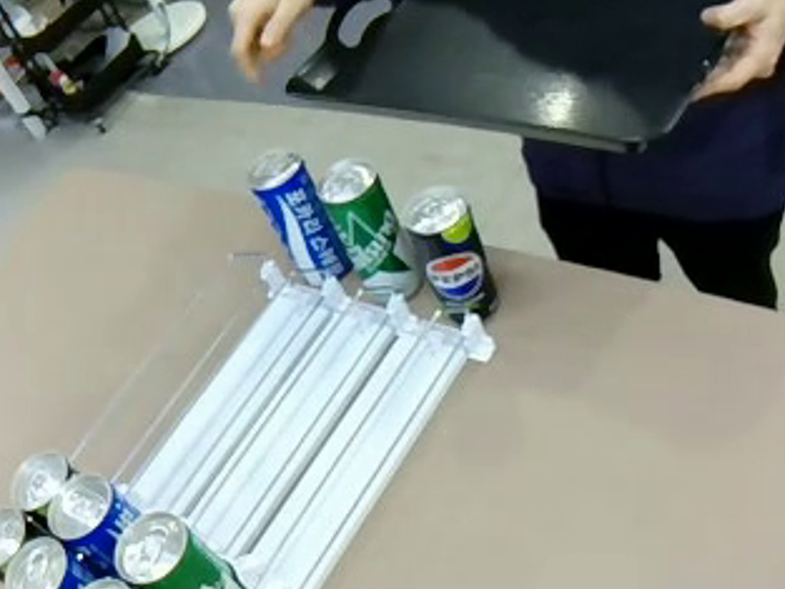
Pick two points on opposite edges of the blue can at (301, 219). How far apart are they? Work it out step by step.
Physical size ≈ 12.8 cm
Opposite edges: (266, 157), (334, 277)
Size in pixels = √((334 - 266)² + (277 - 157)²) = 138 px
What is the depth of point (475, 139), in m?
2.27
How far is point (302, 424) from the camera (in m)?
0.75
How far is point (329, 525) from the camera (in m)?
0.68
